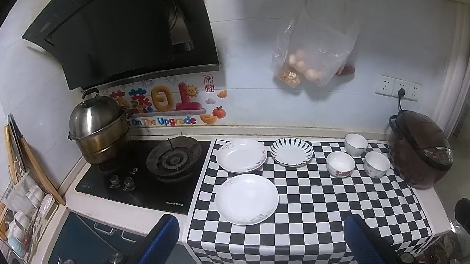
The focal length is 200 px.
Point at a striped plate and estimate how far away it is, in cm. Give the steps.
Position in the image: (291, 151)
Edges: (270, 152), (313, 152)
Span in pixels = 313 − 270 = 43 px
True span ≈ 18.6 cm
Depth = focal length × true span / span in pixels = 200 × 18.6 / 43 = 86.5 cm
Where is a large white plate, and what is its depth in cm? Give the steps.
Position in the image: (247, 198)
Edges: (215, 205), (278, 193)
Span in pixels = √((278 − 215)² + (205 − 193)²) = 64 px
True span ≈ 21.1 cm
Depth = focal length × true span / span in pixels = 200 × 21.1 / 64 = 65.9 cm
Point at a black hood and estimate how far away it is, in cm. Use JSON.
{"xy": [128, 10], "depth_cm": 38.8}
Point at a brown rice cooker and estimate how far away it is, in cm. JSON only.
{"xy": [419, 154], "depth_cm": 54.9}
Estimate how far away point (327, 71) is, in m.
0.647
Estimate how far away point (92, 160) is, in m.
0.661
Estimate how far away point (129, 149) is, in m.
0.822
